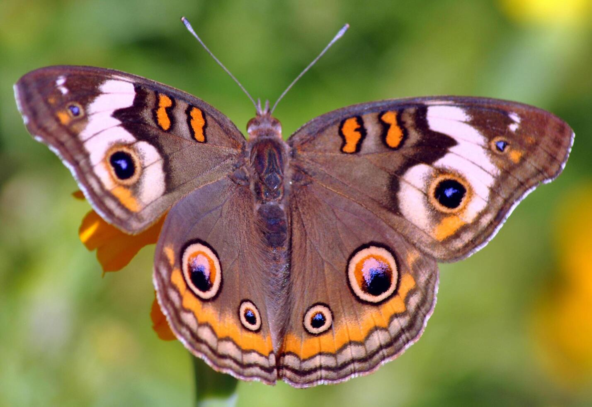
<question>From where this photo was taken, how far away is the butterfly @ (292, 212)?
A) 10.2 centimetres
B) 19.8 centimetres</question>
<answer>A</answer>
